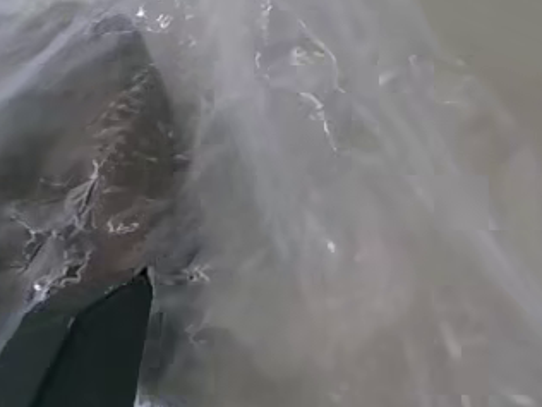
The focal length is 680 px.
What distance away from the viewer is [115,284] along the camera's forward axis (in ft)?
0.29

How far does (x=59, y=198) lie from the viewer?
12.9 cm

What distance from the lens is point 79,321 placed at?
7.5cm

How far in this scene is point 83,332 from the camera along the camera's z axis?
0.247 ft
